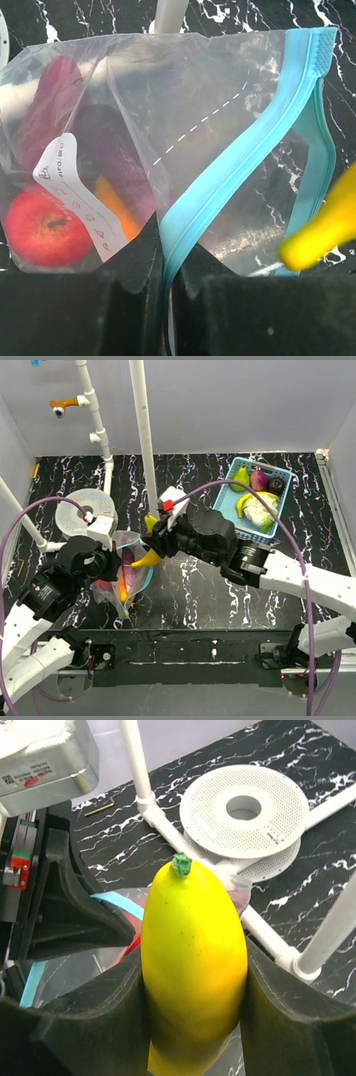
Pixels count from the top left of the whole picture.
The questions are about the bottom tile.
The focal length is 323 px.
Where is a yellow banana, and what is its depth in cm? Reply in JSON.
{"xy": [193, 942], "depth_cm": 9.1}
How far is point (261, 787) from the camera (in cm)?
51.5
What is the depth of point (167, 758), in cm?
67.4
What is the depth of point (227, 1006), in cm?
10.4
